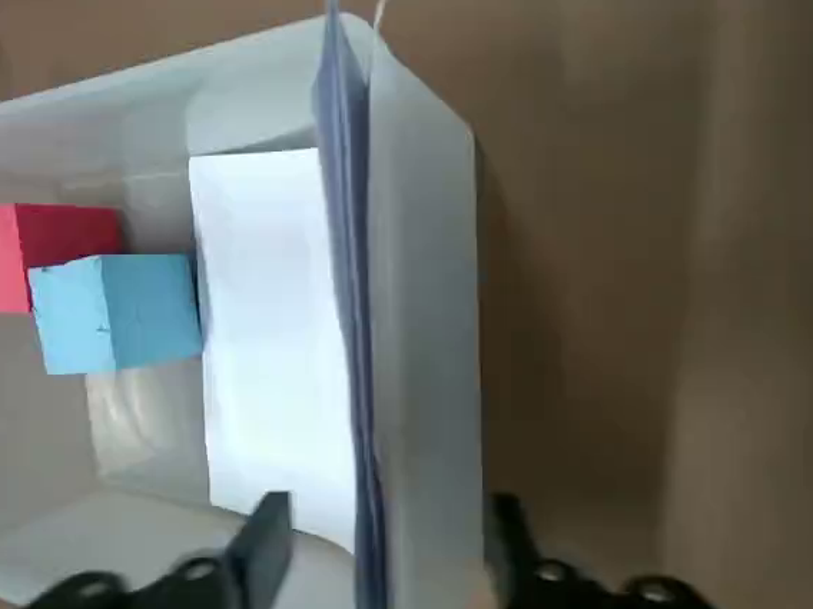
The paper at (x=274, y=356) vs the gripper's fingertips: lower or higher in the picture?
higher
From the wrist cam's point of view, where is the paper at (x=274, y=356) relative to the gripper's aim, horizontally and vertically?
left by 7.8 centimeters, up by 1.9 centimeters
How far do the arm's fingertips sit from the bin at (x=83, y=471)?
about 33.9 centimeters
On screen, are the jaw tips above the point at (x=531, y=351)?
no
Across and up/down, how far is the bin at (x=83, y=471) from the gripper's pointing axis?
left by 23.9 centimeters, down by 7.6 centimeters
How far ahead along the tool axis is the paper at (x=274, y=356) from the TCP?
about 16.2 centimeters
